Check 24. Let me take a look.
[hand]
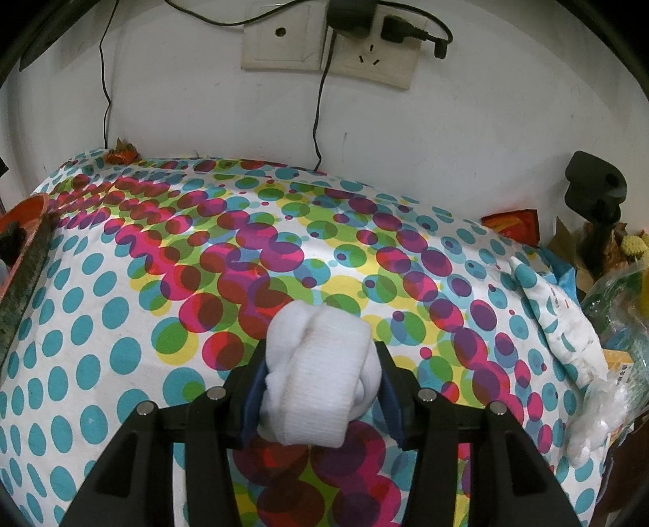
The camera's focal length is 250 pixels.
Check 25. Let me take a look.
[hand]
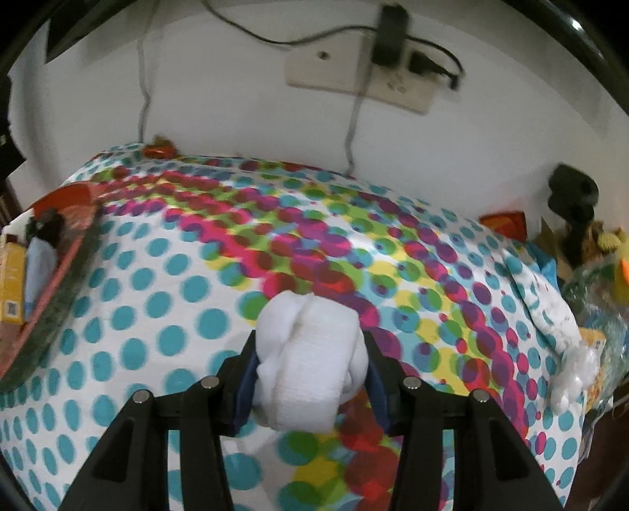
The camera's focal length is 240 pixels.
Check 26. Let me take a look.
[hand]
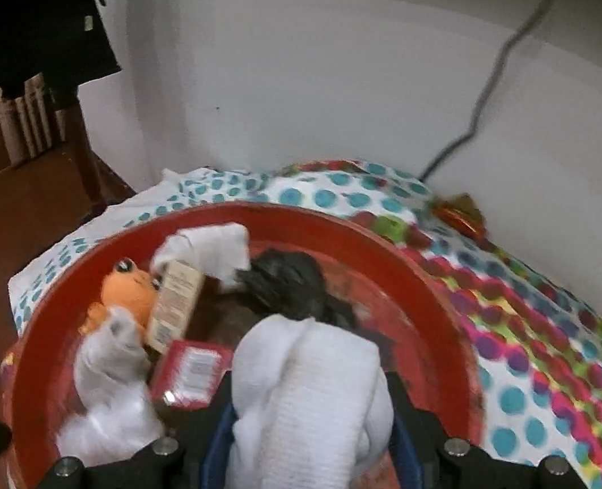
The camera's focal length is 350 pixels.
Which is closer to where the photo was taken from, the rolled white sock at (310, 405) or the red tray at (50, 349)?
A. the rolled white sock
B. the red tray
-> A. the rolled white sock
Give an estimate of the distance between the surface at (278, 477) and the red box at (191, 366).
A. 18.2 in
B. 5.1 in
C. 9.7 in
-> B. 5.1 in
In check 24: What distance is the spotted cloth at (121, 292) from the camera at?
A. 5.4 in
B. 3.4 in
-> A. 5.4 in
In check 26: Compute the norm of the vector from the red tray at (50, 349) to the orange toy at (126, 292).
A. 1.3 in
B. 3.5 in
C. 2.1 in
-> B. 3.5 in
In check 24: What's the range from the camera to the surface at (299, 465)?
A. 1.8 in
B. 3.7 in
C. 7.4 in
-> B. 3.7 in
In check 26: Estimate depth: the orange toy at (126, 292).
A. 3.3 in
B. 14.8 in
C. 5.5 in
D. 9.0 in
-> D. 9.0 in
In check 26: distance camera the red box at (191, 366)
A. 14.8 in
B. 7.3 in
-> B. 7.3 in
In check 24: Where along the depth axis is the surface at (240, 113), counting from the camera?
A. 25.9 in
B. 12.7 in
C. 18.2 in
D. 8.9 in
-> D. 8.9 in
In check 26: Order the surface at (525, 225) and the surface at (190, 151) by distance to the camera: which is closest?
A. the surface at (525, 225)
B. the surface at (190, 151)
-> A. the surface at (525, 225)
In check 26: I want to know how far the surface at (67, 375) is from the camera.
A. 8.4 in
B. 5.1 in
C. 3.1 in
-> A. 8.4 in
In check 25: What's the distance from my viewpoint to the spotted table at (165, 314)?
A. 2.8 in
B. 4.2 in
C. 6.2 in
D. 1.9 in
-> C. 6.2 in
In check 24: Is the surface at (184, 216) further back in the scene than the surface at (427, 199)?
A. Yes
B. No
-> B. No
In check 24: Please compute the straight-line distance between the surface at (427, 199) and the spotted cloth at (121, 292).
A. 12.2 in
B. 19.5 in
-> A. 12.2 in
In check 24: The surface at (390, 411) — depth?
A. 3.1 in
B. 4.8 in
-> A. 3.1 in
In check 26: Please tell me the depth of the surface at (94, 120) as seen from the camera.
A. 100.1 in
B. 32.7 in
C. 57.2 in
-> C. 57.2 in
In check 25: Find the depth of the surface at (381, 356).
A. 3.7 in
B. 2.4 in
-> A. 3.7 in
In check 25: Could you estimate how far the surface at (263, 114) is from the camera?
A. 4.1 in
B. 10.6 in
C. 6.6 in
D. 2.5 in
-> B. 10.6 in
